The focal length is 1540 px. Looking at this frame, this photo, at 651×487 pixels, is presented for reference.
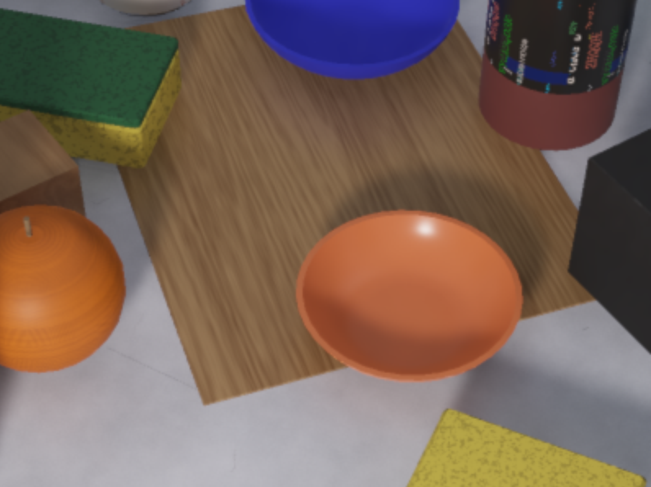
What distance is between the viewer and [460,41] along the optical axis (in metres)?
0.879

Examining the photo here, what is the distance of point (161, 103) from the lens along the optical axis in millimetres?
813

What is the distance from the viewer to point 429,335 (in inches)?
28.50

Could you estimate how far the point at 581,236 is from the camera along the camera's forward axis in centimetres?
73.2

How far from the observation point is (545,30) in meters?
0.760
